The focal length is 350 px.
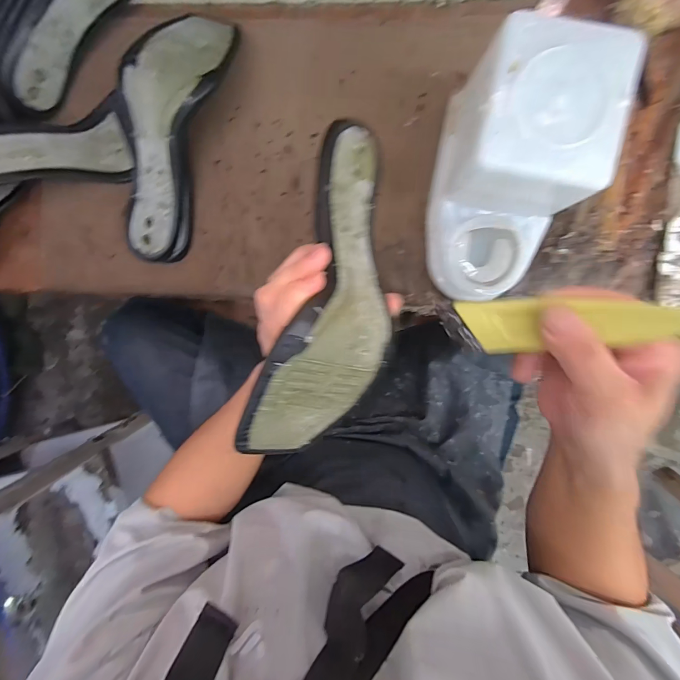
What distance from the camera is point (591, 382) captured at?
19.3 centimetres

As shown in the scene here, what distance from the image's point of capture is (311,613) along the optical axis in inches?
9.52

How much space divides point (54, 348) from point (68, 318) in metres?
0.105

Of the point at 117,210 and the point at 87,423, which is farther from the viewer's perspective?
the point at 87,423

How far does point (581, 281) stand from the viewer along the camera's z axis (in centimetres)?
36.5

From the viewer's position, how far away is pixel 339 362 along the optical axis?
8.58 inches

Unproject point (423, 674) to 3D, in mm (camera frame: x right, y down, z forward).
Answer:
(47, 190, 211)

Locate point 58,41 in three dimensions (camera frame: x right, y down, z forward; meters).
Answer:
(-0.270, -0.286, 0.314)

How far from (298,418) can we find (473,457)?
14.76 inches

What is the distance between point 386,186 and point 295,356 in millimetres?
245

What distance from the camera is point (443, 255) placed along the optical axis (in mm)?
339

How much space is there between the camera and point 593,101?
0.239 meters

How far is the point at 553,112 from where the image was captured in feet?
0.787

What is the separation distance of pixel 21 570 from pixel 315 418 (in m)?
0.891

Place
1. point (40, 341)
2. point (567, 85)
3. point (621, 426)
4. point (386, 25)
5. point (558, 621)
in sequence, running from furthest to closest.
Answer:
point (40, 341)
point (386, 25)
point (558, 621)
point (567, 85)
point (621, 426)

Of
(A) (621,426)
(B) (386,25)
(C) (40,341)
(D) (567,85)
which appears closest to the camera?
(A) (621,426)

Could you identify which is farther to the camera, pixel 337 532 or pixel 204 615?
pixel 337 532

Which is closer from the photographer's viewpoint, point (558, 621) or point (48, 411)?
point (558, 621)

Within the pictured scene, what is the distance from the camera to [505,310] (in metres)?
0.215

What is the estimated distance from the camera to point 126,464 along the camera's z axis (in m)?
0.705

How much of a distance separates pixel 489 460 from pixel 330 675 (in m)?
0.372

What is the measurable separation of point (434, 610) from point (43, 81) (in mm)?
564

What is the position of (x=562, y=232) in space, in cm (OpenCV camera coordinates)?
(22.7, -11.1, 36.1)
